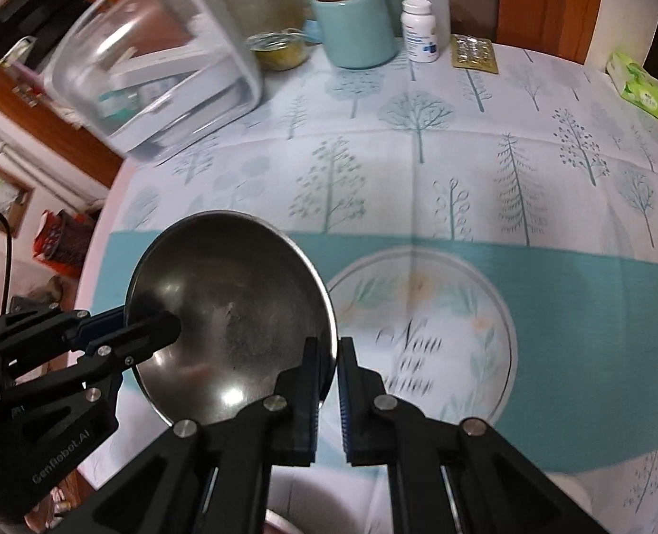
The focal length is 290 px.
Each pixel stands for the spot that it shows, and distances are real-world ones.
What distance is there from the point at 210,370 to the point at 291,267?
72 millimetres

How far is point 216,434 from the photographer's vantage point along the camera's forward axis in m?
0.066

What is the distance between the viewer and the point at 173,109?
12.50 inches

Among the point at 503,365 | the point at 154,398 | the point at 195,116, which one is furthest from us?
the point at 195,116

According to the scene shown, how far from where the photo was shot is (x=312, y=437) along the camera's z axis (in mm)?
68

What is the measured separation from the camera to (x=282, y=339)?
0.131 meters

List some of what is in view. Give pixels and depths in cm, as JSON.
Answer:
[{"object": "white plate", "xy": [426, 337], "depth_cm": 24.1}]

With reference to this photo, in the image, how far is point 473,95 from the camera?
0.304 m

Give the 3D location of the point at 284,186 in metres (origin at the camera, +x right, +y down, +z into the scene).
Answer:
(-0.052, -0.095, 0.330)

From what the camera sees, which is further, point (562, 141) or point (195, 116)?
point (195, 116)

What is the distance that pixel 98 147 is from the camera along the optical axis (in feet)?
2.895

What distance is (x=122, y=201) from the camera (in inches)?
16.96

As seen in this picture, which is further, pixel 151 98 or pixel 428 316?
pixel 151 98

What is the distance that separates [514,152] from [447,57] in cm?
20.6

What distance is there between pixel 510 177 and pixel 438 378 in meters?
0.222

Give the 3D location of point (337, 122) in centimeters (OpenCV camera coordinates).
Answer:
(1.1, -18.5, 34.1)

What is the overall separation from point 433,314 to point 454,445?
194 mm

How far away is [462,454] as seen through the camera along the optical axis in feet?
0.186
